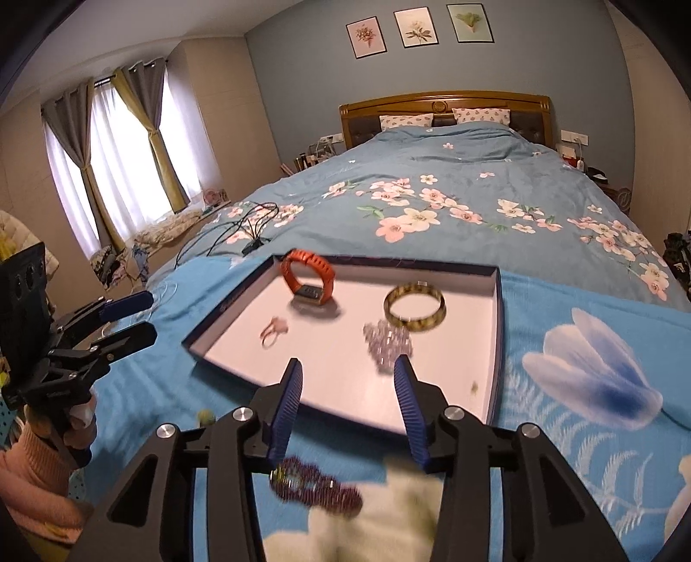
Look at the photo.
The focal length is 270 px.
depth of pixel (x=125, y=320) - 15.3 inches
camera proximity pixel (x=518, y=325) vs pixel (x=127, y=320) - pixel (x=518, y=325)
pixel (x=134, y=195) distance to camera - 67.0 inches
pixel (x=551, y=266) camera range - 14.7 inches
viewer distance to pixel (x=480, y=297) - 10.0 inches
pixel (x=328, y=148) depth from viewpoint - 91.2 inches
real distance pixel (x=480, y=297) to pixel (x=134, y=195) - 106.6 inches
